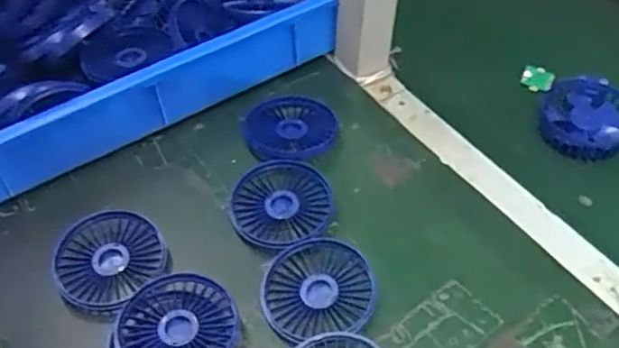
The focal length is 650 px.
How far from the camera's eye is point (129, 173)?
59.9 centimetres

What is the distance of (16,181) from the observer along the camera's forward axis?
0.574 metres

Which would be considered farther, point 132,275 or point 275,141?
point 275,141

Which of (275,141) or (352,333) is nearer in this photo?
(352,333)

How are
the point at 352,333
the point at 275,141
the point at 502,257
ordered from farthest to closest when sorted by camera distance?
the point at 275,141 → the point at 502,257 → the point at 352,333

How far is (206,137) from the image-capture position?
62.0cm

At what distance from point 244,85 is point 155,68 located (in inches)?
4.17

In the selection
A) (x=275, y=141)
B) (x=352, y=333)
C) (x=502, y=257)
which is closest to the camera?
(x=352, y=333)

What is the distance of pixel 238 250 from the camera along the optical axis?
608 mm

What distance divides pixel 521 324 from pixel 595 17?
19.29 inches

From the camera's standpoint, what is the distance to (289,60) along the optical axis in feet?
2.175

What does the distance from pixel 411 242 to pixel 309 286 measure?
0.305ft

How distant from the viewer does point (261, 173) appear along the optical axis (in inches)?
22.64

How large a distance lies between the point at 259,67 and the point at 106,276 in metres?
0.247

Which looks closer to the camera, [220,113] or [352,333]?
[352,333]

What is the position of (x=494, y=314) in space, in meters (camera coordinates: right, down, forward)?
(0.142, 0.107, 0.498)

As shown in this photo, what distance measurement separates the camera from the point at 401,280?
515 mm

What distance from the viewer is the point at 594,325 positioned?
0.487m

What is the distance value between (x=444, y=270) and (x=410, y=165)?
0.374 feet

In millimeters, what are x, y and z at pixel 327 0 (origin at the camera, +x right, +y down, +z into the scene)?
(18, -167, 627)

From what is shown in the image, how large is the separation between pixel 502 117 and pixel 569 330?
0.288 meters

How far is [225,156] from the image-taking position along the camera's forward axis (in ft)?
1.982

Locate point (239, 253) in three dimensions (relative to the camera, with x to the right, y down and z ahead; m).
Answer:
(-0.065, 0.075, 0.609)
